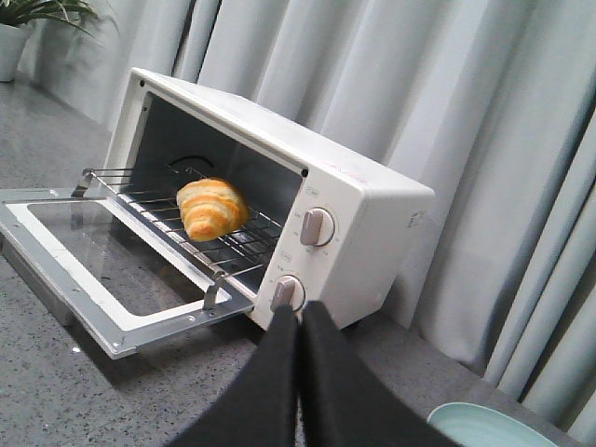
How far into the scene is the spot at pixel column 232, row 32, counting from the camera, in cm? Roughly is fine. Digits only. 81
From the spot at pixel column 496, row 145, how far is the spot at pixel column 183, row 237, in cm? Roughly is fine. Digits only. 44
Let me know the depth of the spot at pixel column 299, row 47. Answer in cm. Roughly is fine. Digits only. 75
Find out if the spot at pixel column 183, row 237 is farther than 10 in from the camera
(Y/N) Y
